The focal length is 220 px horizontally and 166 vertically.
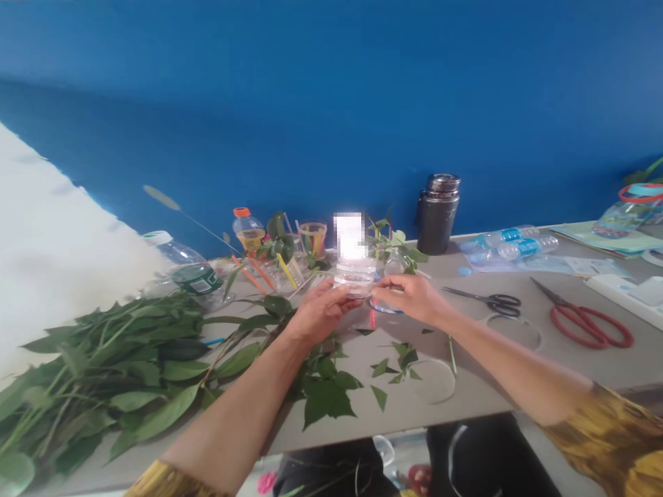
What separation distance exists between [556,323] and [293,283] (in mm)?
506

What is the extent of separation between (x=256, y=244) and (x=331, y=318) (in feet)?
1.035

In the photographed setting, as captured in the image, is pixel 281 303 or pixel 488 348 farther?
pixel 281 303

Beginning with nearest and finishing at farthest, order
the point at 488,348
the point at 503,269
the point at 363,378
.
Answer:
the point at 488,348
the point at 363,378
the point at 503,269

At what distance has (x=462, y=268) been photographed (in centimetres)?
48.9

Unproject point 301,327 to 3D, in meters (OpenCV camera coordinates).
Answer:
(-0.038, 0.143, 0.308)

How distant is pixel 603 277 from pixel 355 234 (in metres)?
0.547

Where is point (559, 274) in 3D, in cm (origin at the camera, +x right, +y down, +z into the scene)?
(52.5, 8.0, 42.4)

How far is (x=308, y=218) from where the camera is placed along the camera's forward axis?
1.771 feet

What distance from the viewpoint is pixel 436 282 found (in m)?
0.461

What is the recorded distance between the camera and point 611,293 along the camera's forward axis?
1.104 feet

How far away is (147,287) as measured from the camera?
1.776ft

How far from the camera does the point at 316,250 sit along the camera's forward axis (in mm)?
575

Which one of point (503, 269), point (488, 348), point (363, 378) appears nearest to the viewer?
point (488, 348)

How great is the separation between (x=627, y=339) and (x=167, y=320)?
2.544 feet

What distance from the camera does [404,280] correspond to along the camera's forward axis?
31.7 centimetres

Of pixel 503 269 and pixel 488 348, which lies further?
pixel 503 269

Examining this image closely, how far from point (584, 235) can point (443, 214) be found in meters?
0.494

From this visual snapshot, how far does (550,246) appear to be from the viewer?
460mm

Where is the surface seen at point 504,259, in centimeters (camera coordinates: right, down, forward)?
(44.3, 3.6, 49.4)

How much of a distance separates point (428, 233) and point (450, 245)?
11.9 cm

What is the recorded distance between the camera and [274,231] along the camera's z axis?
448mm
